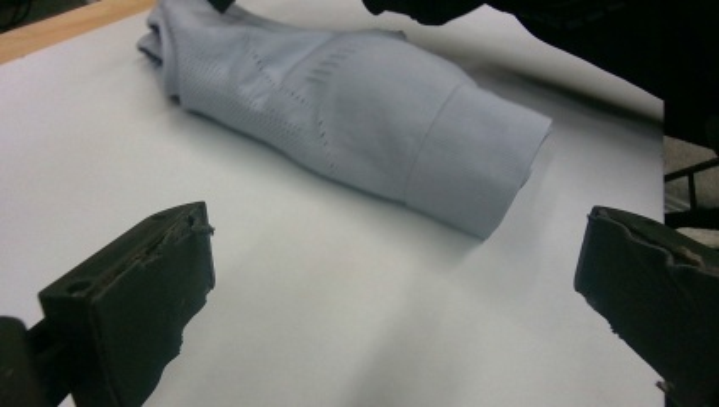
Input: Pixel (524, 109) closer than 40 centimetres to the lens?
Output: Yes.
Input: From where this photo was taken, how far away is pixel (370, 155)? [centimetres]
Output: About 23 centimetres.
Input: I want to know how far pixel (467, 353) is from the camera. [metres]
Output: Its depth is about 0.18 metres.
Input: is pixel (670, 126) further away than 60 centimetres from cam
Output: No.
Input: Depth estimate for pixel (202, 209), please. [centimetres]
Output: About 9 centimetres.
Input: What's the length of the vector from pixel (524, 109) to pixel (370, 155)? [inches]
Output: Close to 4 inches.
